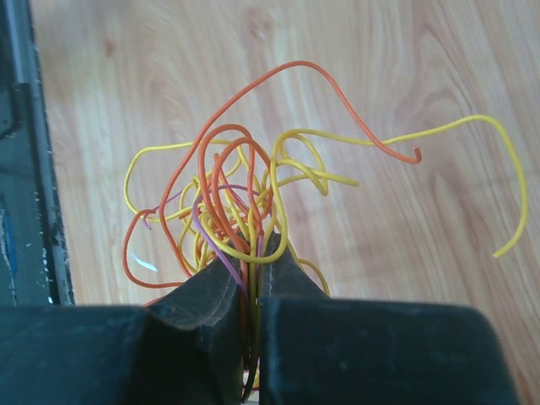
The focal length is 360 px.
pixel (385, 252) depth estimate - 8.6 inches.
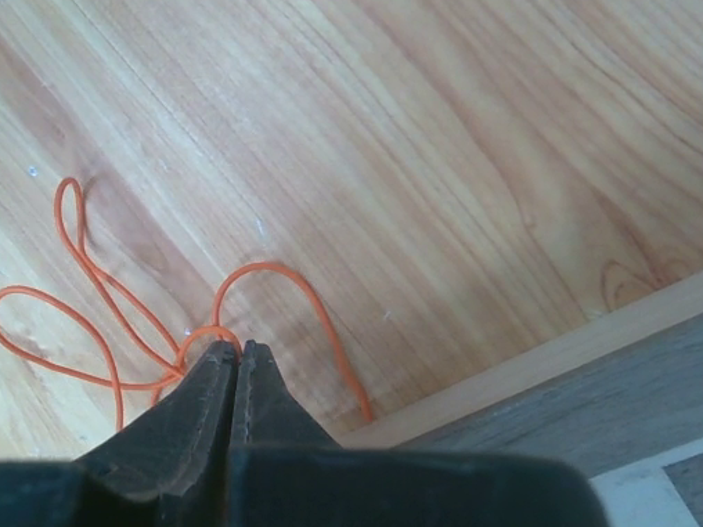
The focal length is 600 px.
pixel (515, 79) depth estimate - 5.7 inches.
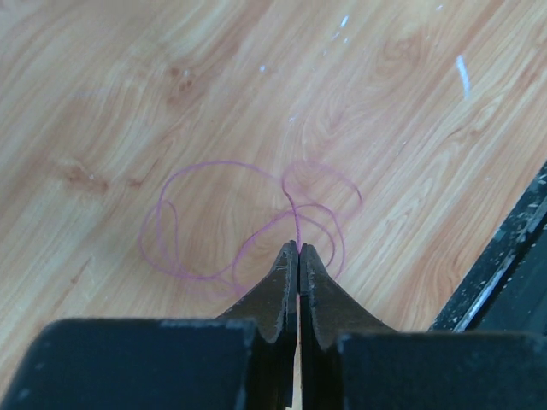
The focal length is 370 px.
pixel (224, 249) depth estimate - 10.6 inches.
